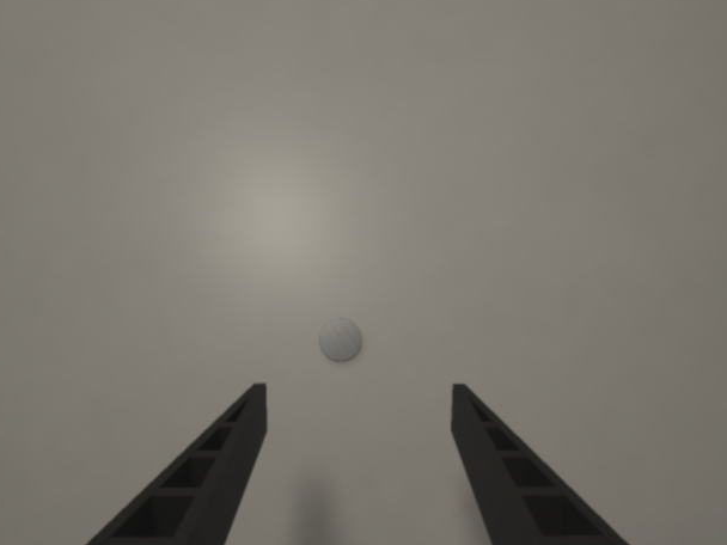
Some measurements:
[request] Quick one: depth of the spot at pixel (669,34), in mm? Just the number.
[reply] 279
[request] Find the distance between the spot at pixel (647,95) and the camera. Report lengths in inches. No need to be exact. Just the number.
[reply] 10
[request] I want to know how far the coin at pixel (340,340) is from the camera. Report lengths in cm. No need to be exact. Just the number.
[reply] 22
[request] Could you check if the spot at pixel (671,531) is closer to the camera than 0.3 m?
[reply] yes
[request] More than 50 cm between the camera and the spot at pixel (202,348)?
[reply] no
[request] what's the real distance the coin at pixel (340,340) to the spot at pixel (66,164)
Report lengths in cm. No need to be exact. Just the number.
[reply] 17
